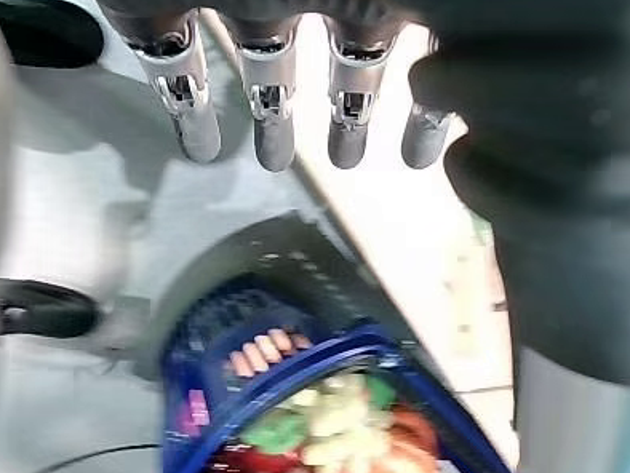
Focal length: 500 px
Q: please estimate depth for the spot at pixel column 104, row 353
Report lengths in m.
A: 0.739m.
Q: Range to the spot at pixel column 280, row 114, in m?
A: 0.175m.
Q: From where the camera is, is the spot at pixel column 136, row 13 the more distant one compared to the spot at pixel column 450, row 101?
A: Yep.
